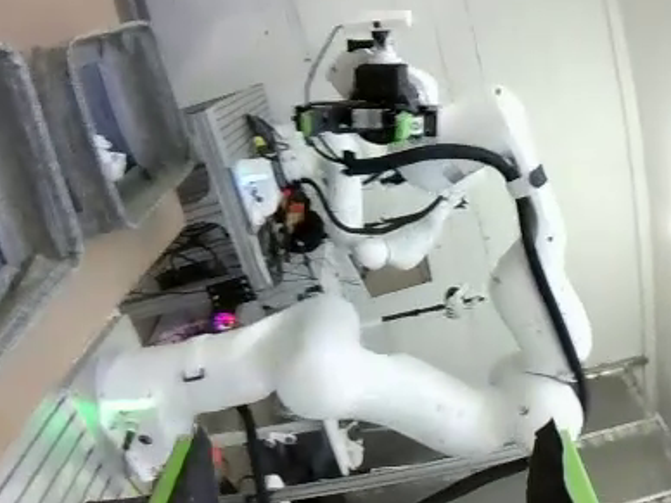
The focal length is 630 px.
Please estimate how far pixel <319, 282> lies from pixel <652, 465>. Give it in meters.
2.256m
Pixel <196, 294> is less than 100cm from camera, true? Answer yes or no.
no
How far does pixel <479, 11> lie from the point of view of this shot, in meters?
3.200m
